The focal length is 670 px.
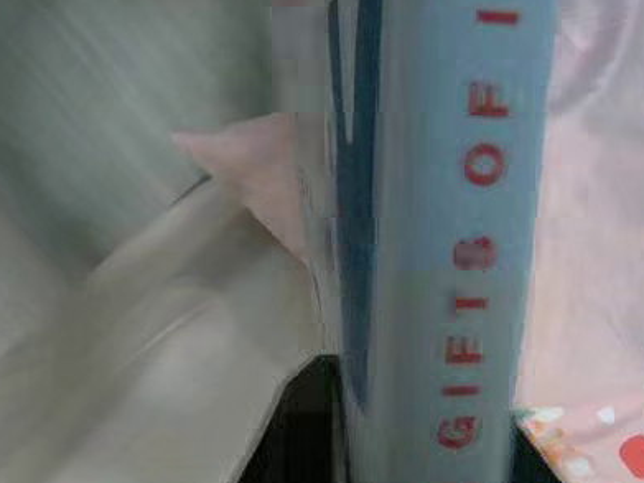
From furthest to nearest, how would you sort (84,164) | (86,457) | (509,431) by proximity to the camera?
(84,164), (86,457), (509,431)

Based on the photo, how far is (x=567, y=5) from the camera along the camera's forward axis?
414 mm

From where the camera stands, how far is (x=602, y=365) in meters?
0.398

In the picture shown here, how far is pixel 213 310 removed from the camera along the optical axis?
389mm

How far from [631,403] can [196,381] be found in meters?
0.263

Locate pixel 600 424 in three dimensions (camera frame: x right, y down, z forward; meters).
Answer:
(0.172, 0.113, 0.407)

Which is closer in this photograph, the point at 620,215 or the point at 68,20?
the point at 620,215

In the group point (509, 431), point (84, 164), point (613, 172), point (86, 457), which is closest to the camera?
point (509, 431)

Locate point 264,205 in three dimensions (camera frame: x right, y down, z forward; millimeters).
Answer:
(-32, -19, 369)

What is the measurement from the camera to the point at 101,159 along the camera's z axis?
75.8 cm

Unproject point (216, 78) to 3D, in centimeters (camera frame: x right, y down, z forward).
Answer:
(-13.1, -20.1, 85.3)

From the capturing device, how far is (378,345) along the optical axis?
6.2 cm

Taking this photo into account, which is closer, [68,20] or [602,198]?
[602,198]

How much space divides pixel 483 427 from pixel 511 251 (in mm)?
16

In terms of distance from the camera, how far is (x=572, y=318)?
1.275 ft

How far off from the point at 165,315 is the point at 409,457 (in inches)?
13.73

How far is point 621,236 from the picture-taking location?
399 mm

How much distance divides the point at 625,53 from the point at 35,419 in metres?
0.406

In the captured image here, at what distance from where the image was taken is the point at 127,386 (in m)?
0.358

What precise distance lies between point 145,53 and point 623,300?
61.8 centimetres

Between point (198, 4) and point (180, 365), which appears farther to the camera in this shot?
point (198, 4)

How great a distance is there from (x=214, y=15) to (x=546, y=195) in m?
0.614

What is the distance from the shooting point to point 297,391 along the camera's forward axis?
87 mm
